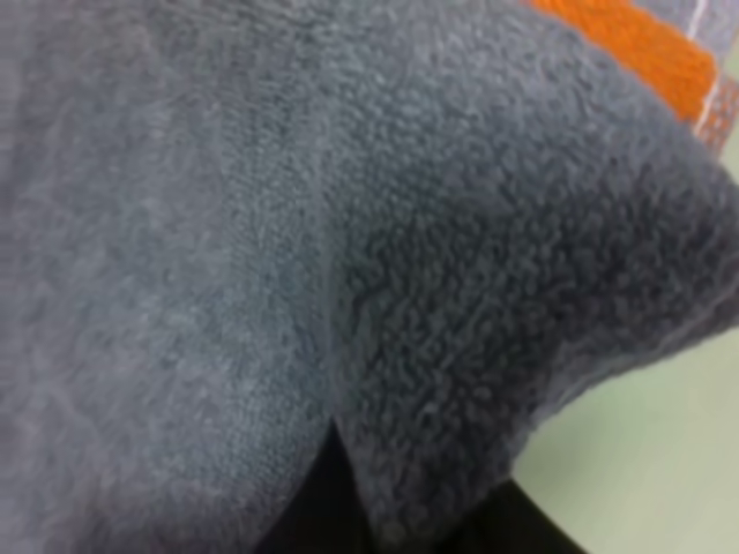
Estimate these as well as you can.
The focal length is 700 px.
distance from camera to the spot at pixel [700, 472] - 292 mm.
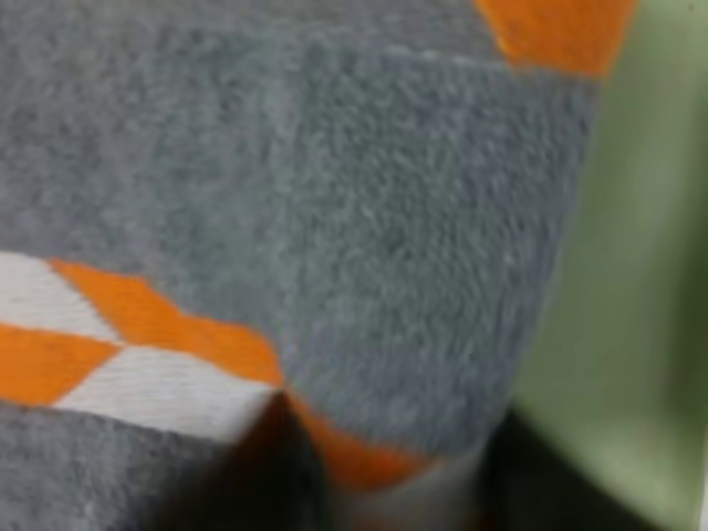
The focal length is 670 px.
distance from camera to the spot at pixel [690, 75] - 164 mm.
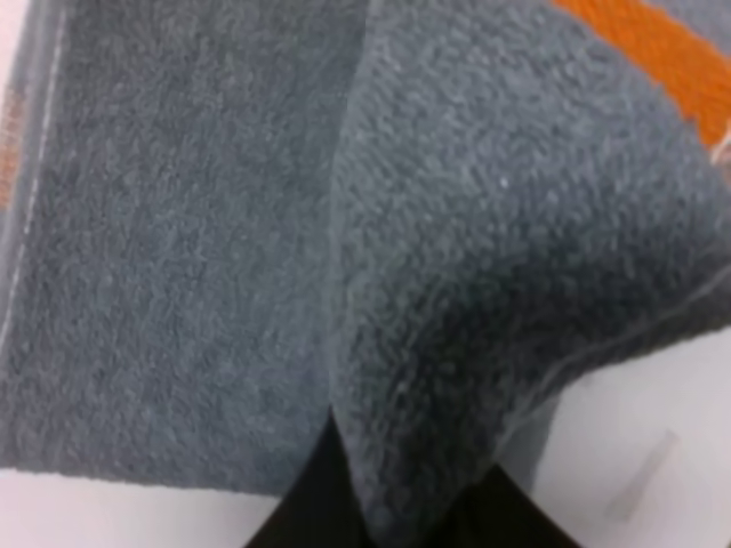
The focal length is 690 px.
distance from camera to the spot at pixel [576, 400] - 235 mm.
